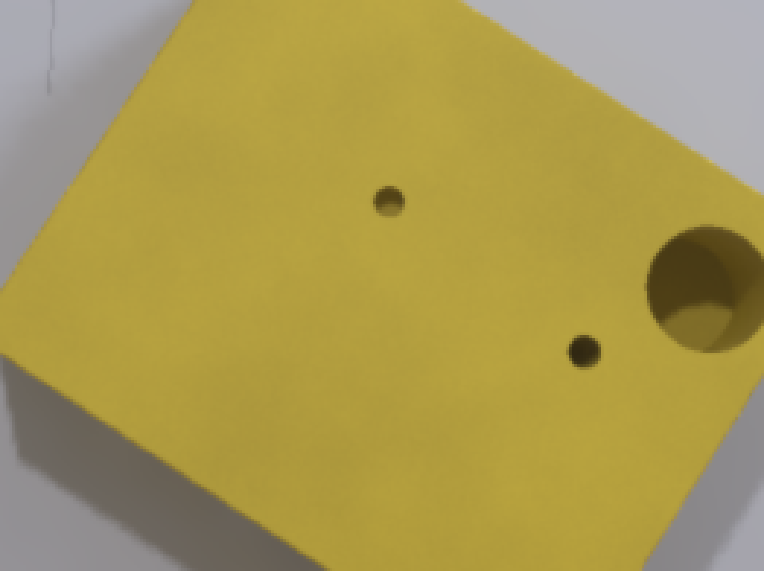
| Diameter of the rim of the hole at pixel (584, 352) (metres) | 0.006 |
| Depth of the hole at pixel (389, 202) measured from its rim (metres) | 0.006 |
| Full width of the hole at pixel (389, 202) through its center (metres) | 0.006 |
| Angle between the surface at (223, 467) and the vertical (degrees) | 90 |
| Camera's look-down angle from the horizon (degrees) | 85 |
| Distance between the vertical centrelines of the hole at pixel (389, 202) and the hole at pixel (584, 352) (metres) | 0.044 |
